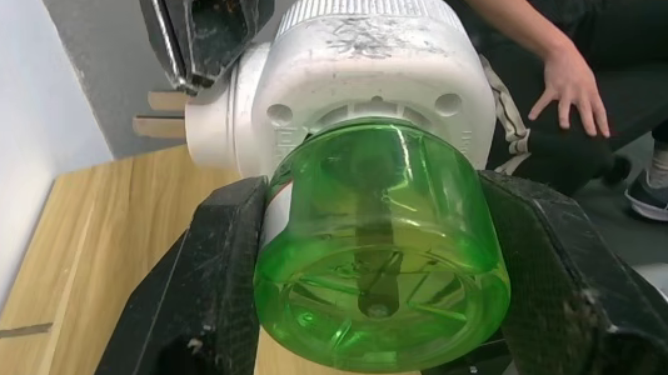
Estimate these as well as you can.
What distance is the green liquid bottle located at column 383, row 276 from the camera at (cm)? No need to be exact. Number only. 7
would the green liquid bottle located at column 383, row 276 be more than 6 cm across No.
